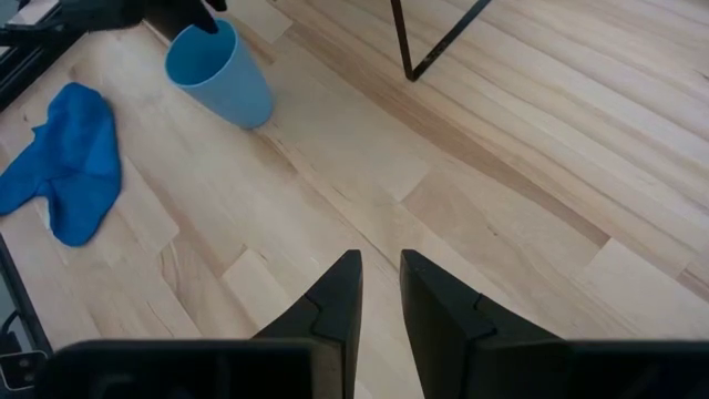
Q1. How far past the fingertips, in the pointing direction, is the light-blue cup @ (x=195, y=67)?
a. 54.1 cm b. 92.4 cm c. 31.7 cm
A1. c

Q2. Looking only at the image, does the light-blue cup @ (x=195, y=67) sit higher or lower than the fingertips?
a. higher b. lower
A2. a

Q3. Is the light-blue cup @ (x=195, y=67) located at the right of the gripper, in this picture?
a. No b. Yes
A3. a

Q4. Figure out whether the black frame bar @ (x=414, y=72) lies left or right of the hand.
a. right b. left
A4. a

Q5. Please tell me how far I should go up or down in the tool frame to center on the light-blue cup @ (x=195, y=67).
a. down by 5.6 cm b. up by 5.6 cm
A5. b

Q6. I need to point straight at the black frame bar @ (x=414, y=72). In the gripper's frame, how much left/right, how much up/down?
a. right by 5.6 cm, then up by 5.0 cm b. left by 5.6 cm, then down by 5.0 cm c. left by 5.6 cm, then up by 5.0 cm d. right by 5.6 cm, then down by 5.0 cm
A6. a

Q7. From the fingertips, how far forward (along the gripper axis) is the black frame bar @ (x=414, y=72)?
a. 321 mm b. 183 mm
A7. a

